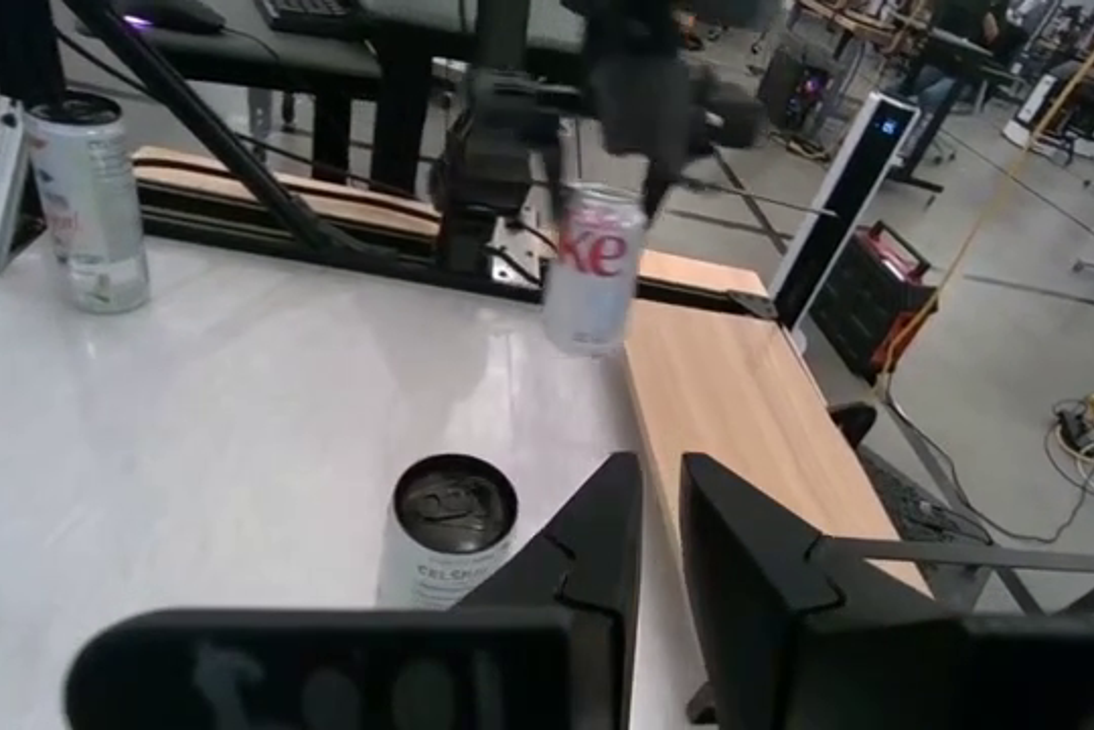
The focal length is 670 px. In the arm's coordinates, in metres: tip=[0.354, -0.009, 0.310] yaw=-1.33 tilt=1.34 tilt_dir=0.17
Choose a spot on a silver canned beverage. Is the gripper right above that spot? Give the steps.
Silver canned beverage: pixel (454, 509)
Where the gripper would land: below the picture
Offset right in the picture ≈ -0.034 m
Offset up in the picture ≈ 0.121 m
Picture right, in the arm's axes = (cos(yaw), sin(yaw)) = (cos(-1.33), sin(-1.33)) = (0.238, -0.971)
Picture up, in the arm's axes = (-sin(yaw), cos(yaw)) = (0.971, 0.238)
Move = offset right * picture right + offset up * picture up = -0.034 * (0.238, -0.971) + 0.121 * (0.971, 0.238) = (0.109, 0.062) m
New position = tip + move = (0.354, -0.009) + (0.109, 0.062) = (0.463, 0.053) m
Length of the move = sqrt(0.109^2 + 0.062^2) = 0.125 m
Lined up (within 0.02 m)? 0.125 >= 0.02, so no
